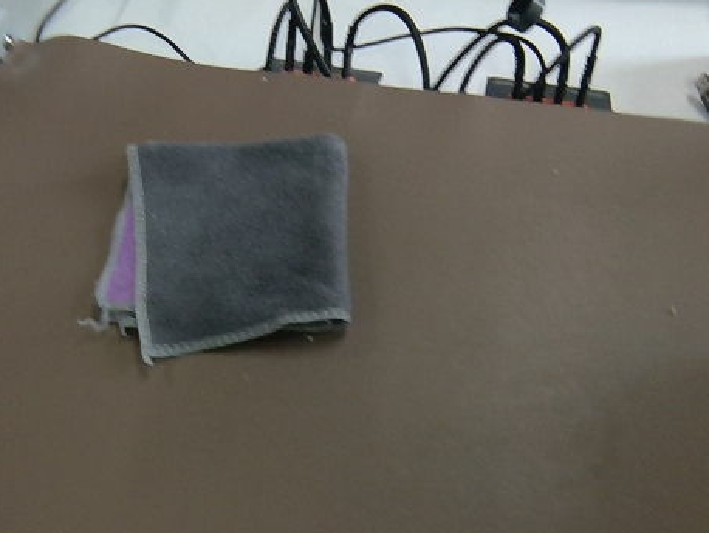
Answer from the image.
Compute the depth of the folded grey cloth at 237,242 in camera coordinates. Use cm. 37.8 centimeters.
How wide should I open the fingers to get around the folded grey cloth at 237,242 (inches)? 5.0 inches.
